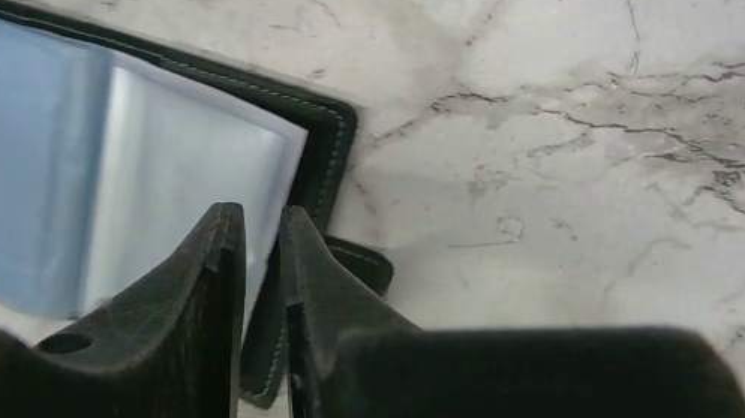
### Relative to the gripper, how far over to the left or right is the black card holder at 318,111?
right by 15 mm

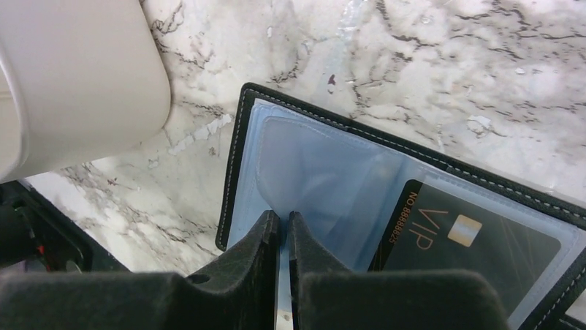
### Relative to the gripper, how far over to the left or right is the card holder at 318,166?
right by 15 mm

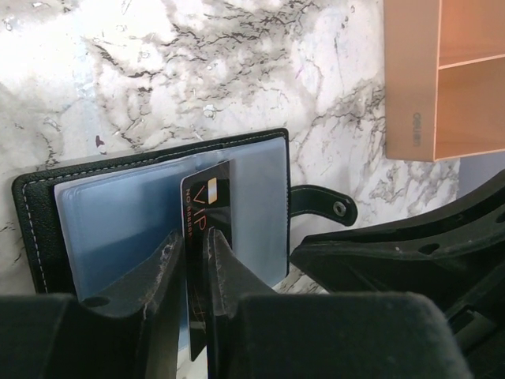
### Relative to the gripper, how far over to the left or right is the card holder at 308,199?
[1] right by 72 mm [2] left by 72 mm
[1] right by 72 mm

